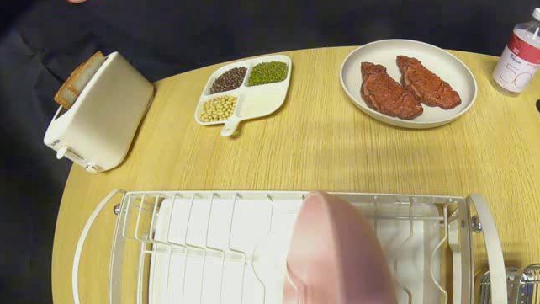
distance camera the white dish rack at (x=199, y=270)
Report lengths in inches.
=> Roughly 11.7 in from the viewpoint.
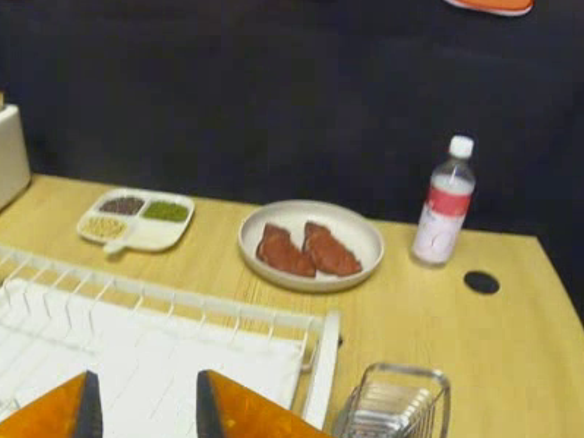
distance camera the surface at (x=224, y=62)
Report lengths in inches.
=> Roughly 28.1 in from the viewpoint.
